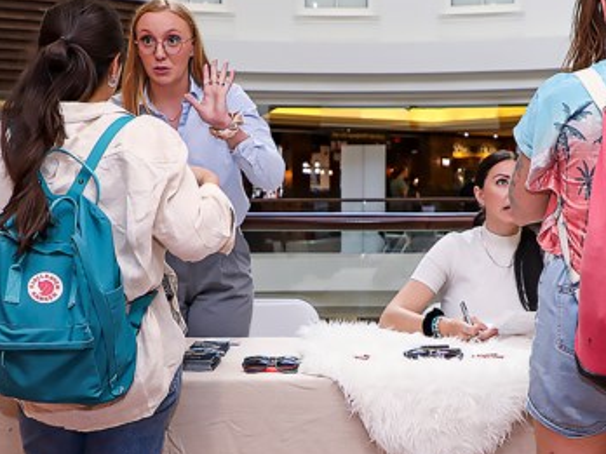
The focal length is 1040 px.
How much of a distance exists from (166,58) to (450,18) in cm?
1310

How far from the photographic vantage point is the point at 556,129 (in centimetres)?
204

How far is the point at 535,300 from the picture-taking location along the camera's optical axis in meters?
3.11

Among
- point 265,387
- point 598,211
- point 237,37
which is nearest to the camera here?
point 598,211

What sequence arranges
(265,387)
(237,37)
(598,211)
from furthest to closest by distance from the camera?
(237,37) > (265,387) > (598,211)

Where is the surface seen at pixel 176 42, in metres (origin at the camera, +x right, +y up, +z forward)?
(-0.35, 0.52, 2.97)

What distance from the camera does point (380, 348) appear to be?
2685mm

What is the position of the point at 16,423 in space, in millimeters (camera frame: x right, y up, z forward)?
(-694, -481, 2539)

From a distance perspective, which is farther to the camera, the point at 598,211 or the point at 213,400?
the point at 213,400

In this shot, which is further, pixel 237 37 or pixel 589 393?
pixel 237 37

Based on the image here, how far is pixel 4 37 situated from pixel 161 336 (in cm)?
1143

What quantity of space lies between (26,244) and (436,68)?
14.1 metres

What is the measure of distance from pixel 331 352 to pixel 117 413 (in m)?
0.73

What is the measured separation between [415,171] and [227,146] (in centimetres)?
1404

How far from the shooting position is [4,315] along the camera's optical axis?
1919 mm

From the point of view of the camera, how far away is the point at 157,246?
2.13m

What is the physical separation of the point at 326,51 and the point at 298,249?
10.6 meters

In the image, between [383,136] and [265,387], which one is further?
[383,136]

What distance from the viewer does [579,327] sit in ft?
6.36

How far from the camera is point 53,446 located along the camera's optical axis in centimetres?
217

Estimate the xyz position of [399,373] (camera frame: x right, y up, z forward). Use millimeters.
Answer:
(230, -347, 2423)

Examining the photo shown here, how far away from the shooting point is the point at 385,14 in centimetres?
1558

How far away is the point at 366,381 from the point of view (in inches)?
94.8
